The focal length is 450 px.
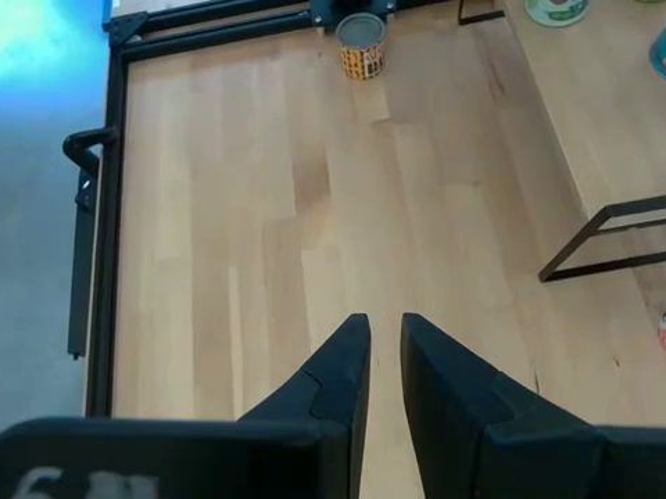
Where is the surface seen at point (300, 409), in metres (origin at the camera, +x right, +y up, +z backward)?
(-0.004, -0.022, -0.060)

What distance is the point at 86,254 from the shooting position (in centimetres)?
94.5

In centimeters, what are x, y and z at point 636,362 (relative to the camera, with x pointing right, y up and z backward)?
(32.3, -12.1, -46.8)

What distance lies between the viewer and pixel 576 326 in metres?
0.489

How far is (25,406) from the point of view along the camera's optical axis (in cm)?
143.2

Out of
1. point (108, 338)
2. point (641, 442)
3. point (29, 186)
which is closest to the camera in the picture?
point (641, 442)

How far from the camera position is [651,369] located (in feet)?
1.522

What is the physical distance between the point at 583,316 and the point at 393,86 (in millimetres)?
389

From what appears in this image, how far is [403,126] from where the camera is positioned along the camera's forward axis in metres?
0.610

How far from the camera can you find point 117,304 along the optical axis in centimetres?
56.9

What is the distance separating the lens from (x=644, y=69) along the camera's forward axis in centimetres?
42.6

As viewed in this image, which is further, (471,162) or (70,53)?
(70,53)

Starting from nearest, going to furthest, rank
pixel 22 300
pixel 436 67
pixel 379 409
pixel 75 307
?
pixel 379 409, pixel 436 67, pixel 75 307, pixel 22 300

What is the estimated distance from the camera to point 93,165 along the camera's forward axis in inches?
26.59

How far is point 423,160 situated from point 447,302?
7.57 inches

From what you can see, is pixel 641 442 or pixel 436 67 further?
pixel 436 67

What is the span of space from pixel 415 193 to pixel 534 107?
0.203 meters

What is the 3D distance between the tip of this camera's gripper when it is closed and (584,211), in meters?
0.349

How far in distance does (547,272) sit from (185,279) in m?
0.430

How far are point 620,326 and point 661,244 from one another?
11.3 cm

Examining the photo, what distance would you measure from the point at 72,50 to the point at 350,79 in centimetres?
192.0

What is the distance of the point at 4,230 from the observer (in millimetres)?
1697

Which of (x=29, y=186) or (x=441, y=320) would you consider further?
(x=29, y=186)

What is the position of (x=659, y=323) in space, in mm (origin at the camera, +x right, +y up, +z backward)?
(355, -81, -477)

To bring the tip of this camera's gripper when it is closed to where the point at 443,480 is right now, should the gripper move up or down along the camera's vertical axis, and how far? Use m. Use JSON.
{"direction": "down", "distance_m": 0.018}

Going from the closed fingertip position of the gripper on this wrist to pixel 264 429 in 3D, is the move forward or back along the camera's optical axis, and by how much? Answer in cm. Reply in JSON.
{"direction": "back", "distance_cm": 7.4}

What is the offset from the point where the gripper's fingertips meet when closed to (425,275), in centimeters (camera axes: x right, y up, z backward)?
(9.8, -1.0, -42.3)
